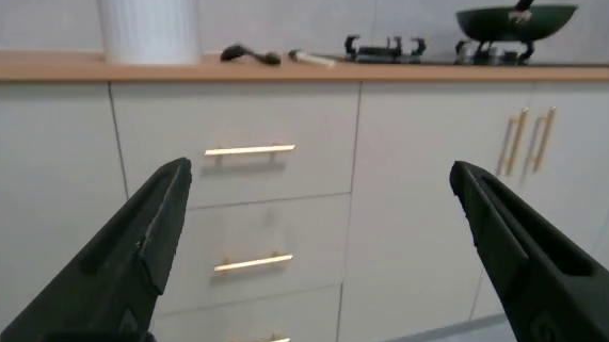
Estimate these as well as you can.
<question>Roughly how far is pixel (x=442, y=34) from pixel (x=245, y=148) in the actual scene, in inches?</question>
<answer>Around 37.8 inches.</answer>
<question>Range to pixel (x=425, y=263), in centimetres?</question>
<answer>The camera is 83.3 centimetres from pixel (x=425, y=263).</answer>
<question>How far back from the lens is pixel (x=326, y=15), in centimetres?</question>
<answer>Close to 106.6 centimetres.</answer>
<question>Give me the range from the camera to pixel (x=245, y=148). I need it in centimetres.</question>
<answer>Roughly 57.3 centimetres.</answer>
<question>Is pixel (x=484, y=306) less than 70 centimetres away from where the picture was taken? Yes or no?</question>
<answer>No</answer>
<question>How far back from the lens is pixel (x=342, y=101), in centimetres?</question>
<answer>Maybe 59.9 centimetres.</answer>
